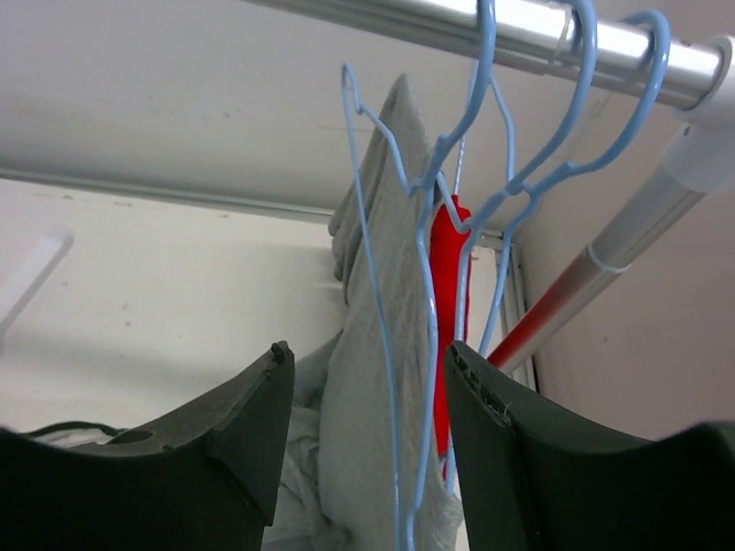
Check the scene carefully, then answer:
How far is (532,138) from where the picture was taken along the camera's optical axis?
647 mm

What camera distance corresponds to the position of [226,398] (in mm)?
94

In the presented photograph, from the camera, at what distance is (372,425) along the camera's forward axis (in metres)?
0.334

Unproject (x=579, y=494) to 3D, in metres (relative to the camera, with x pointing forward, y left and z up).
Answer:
(0.054, -0.025, -0.026)

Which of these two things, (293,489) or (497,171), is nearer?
(293,489)

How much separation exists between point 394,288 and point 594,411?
1.367 ft

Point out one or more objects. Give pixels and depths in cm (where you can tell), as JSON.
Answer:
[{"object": "red hanger", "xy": [446, 341]}, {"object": "grey shirt", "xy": [365, 402], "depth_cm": 35.5}, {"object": "rail", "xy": [534, 29], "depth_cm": 12.9}]

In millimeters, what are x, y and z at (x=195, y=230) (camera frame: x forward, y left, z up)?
(684, 269, 74)

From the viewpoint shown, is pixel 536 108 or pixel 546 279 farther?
pixel 546 279

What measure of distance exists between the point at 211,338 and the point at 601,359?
51.1cm

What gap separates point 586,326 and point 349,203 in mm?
369

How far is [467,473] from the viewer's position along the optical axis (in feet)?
0.370

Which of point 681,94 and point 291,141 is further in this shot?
point 291,141

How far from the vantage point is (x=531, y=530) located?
2.72 inches

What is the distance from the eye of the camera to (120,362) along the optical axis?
574mm

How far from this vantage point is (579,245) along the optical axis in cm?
63.7

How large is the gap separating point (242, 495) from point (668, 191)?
0.619 ft

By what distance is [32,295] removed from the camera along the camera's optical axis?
59.3cm
